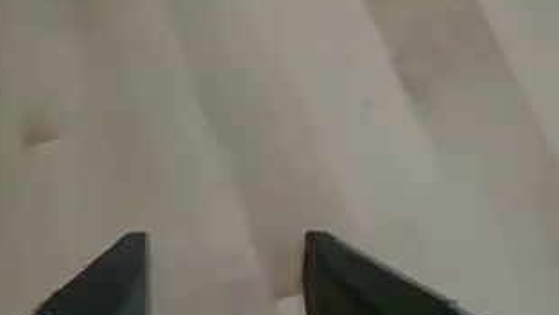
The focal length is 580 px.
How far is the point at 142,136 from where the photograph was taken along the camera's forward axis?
290 mm

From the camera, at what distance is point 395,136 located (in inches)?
11.27

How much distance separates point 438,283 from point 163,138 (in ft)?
0.471

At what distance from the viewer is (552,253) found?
276 mm

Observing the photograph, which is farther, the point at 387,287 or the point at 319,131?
the point at 319,131

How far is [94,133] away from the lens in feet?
0.954

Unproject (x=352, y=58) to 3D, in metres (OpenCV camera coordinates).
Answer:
(0.033, -0.048, 0.293)

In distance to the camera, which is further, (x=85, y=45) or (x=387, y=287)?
(x=85, y=45)

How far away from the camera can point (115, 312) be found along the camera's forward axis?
0.226 ft

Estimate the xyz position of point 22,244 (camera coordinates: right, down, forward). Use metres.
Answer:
(-0.132, 0.045, 0.283)

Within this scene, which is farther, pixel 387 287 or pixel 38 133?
pixel 38 133

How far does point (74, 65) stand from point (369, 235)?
17.2cm

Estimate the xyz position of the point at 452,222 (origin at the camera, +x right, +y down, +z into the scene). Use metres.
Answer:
(0.075, 0.029, 0.279)

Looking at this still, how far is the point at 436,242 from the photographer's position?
0.278 metres

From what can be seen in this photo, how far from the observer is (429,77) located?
29.0 centimetres

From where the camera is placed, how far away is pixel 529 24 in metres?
0.293

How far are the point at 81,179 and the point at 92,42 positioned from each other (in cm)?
7.4

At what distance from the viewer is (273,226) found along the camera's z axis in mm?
281

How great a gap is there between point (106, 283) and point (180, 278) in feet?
0.677

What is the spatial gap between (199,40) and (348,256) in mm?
221

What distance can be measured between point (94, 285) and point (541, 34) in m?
0.268
